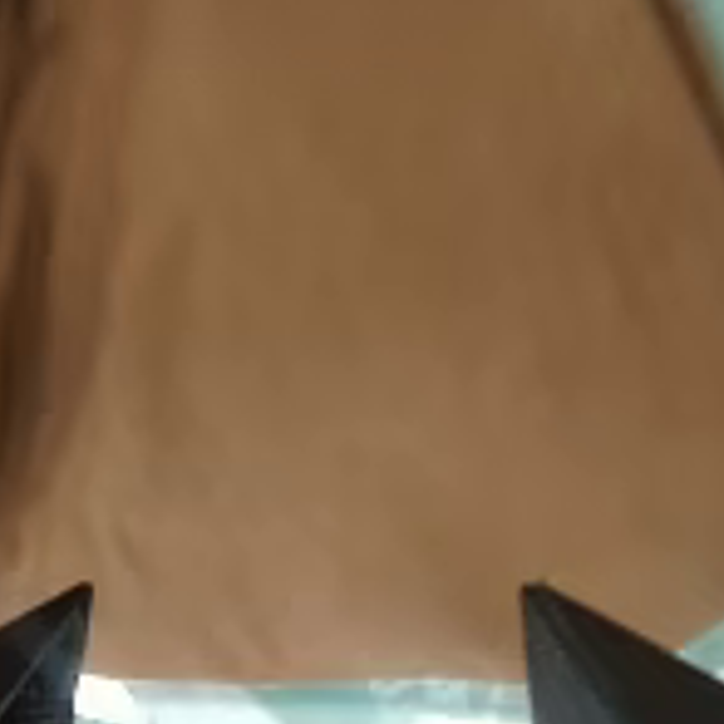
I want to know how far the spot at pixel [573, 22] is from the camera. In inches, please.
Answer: 7.4 in
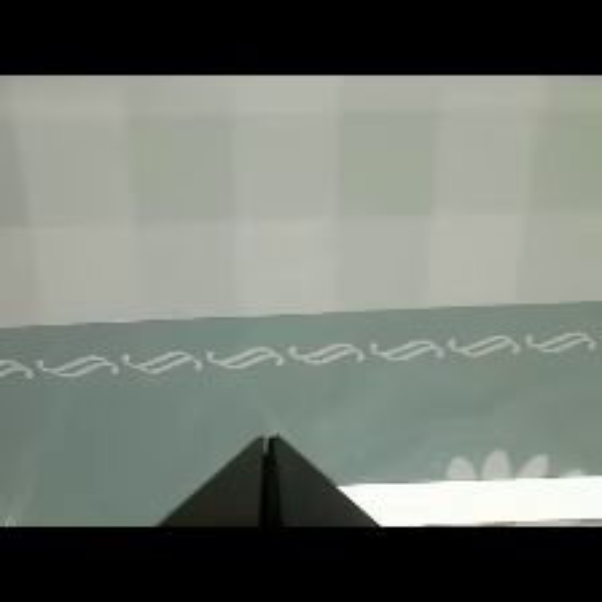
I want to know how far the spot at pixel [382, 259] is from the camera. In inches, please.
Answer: 10.4 in
